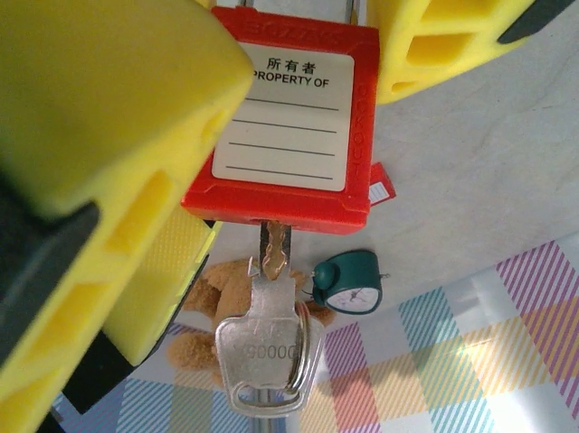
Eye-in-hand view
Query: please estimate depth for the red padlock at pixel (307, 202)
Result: 0.070 m.
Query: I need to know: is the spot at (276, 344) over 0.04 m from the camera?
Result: Yep.
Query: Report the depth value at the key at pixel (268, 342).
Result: 0.079 m.
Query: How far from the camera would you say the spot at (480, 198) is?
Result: 0.412 m.
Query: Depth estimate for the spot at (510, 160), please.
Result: 0.368 m.
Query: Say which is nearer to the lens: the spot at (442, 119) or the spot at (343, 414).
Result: The spot at (442, 119).
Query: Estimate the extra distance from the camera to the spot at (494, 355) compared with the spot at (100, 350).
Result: 0.410 m.
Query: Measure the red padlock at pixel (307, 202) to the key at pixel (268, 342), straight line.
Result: 0.033 m.
